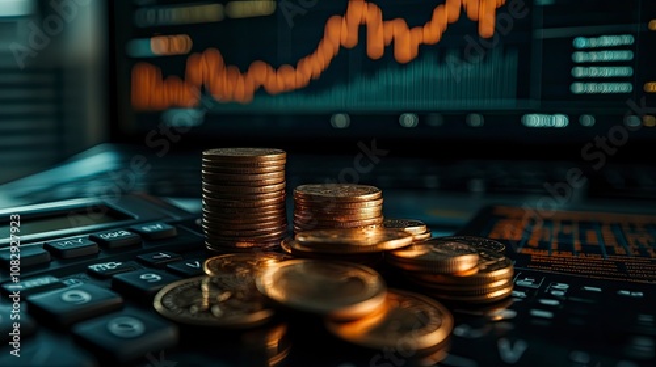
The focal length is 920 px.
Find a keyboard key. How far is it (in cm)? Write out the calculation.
Pixel: (74, 303)
Edge pixels: (29, 308), (122, 299)
Span in pixels = √((122 - 29)² + (308 - 299)²) = 93 px
True span ≈ 1.8 cm
Depth = focal length × true span / span in pixels = 920 × 1.8 / 93 = 17.8 cm
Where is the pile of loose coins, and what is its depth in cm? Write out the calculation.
Pixel: (457, 269)
Edge pixels: (386, 258), (512, 277)
Span in pixels = √((512 - 386)² + (277 - 258)²) = 127 px
True span ≈ 2.7 cm
Depth = focal length × true span / span in pixels = 920 × 2.7 / 127 = 19.6 cm
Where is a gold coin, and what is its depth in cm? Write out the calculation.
Pixel: (324, 287)
Edge pixels: (256, 279), (385, 294)
Span in pixels = √((385 - 256)² + (294 - 279)²) = 130 px
True span ≈ 2.5 cm
Depth = focal length × true span / span in pixels = 920 × 2.5 / 130 = 17.7 cm
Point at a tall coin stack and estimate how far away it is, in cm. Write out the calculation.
Pixel: (243, 198)
Edge pixels: (243, 251), (244, 148)
Span in pixels = √((244 - 243)² + (251 - 148)²) = 103 px
True span ≈ 2.6 cm
Depth = focal length × true span / span in pixels = 920 × 2.6 / 103 = 23.2 cm
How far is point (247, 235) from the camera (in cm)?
23.1
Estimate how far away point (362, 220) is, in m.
0.227
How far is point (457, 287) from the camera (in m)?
0.191
